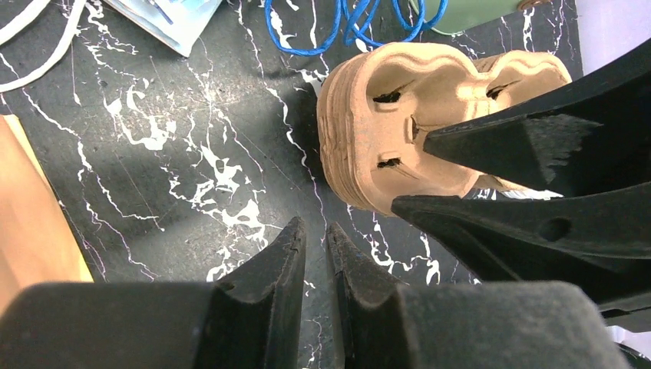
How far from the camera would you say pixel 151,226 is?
~22.2 cm.
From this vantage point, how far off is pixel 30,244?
~16.5 cm.
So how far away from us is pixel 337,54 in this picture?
~27.4 cm.
